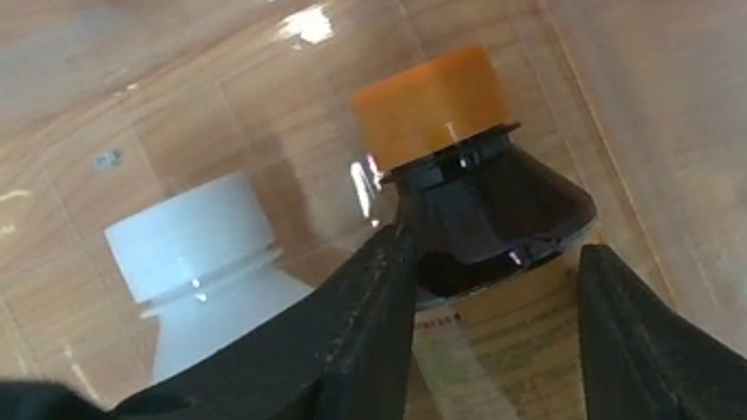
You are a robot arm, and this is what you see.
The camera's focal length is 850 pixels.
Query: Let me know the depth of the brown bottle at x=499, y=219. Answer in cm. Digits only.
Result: 14.1
